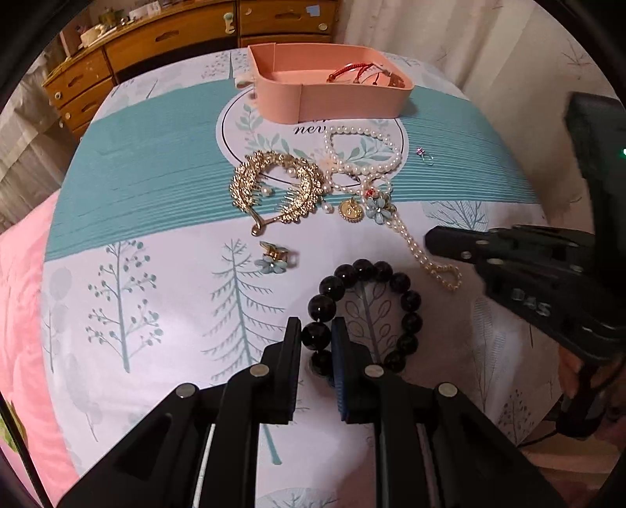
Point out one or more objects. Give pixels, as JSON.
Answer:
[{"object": "black bracelet", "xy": [367, 308]}]

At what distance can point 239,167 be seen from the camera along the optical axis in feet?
0.593

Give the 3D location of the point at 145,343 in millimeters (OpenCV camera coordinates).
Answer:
(-119, 57, 136)

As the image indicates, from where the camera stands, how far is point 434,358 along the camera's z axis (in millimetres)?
156

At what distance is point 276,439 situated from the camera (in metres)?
0.128

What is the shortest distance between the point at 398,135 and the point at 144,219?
26.6 cm

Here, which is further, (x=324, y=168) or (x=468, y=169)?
(x=468, y=169)

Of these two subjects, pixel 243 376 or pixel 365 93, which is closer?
pixel 243 376

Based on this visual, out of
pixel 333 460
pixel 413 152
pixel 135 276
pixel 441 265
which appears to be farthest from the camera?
pixel 413 152

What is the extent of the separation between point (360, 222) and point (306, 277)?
6.2 cm

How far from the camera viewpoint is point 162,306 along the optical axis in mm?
147

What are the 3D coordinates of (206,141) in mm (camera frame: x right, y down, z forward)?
(-102, -120, 196)

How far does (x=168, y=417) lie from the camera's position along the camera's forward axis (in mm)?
50

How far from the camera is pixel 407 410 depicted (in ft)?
0.177

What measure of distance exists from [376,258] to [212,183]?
0.480ft

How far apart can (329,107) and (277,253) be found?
159mm

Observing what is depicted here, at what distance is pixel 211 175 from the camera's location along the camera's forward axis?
184 mm

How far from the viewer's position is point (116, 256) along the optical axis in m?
0.152
